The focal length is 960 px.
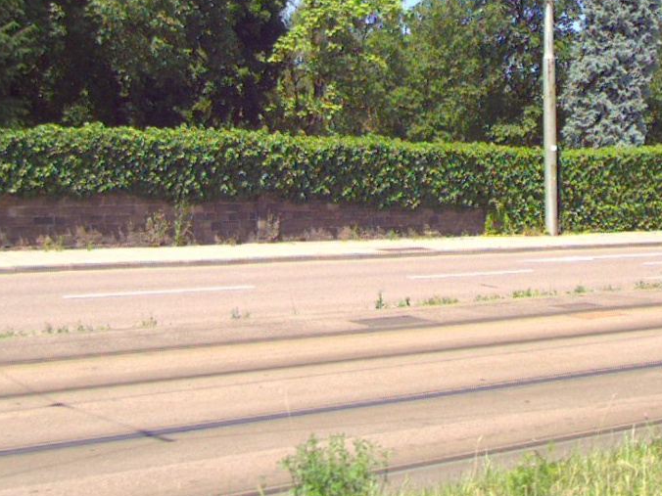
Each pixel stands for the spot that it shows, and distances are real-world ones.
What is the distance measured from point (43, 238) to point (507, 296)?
10523 millimetres

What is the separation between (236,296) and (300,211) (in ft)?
32.4

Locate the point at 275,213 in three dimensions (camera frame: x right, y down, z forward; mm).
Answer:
(-1307, -774, 22581)

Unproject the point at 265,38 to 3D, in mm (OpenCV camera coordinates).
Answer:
(-2815, -8625, 40709)

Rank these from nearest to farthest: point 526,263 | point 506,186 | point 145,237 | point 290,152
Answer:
point 526,263 < point 145,237 < point 290,152 < point 506,186

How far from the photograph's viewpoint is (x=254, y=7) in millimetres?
38725

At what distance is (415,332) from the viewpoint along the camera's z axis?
10176 millimetres

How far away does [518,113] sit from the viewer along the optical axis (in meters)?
37.4

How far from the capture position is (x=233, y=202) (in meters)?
21.9

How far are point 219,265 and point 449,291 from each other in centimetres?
479

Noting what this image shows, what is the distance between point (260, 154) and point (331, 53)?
19443 mm

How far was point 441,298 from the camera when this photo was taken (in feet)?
41.5

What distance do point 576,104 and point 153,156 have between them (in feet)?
51.3

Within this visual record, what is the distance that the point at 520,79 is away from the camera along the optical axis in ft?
124

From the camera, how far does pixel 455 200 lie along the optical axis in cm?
2531

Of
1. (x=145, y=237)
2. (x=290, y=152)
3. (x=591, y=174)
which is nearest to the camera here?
(x=145, y=237)

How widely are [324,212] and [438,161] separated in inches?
136

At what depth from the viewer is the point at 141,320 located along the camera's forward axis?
10676mm

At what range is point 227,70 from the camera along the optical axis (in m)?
39.3

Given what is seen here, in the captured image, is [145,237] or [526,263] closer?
[526,263]

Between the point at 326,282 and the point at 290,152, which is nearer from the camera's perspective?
the point at 326,282

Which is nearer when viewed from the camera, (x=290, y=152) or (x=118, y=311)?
(x=118, y=311)

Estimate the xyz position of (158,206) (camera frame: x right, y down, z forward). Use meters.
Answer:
(-3.77, -0.88, 20.84)
